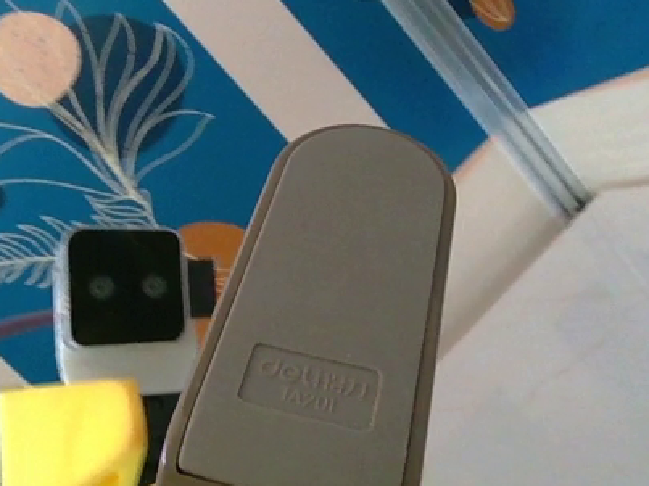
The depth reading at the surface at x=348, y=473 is 6.7 cm.
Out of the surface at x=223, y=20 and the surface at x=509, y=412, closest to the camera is the surface at x=509, y=412.
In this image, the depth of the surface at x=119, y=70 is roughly 71.7 cm.
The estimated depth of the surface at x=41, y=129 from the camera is 69.0 cm.
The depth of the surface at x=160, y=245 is 22.4 cm.
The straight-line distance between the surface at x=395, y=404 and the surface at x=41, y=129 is 71.2 cm.
